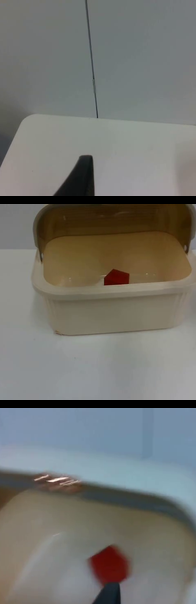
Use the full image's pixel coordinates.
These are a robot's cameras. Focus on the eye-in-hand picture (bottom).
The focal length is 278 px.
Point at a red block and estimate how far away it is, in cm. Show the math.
Pixel: (108, 564)
Endpoints: (102, 550), (118, 582)
Apparent size = √((118 − 102)² + (582 − 550)²) = 36 px
Real size ≈ 6.4 cm
Depth = focal length × real size / apparent size = 278 × 6.4 / 36 = 49.4 cm
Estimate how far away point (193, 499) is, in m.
0.275
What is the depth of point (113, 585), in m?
0.110
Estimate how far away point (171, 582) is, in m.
0.477
